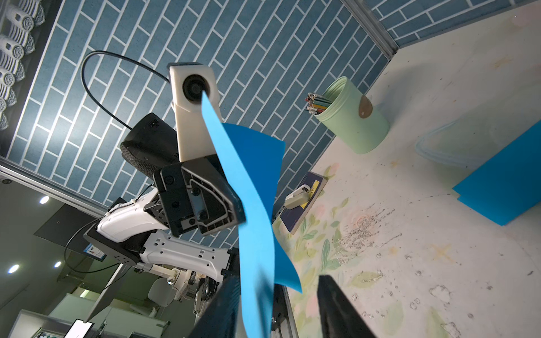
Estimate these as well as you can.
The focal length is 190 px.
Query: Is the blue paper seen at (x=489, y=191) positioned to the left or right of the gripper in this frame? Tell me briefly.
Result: right
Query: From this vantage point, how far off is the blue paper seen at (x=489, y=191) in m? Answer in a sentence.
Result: It's 0.24 meters away.
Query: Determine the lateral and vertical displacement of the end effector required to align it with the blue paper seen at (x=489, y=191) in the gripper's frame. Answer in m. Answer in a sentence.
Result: You'd move 0.27 meters right and 0.04 meters down.
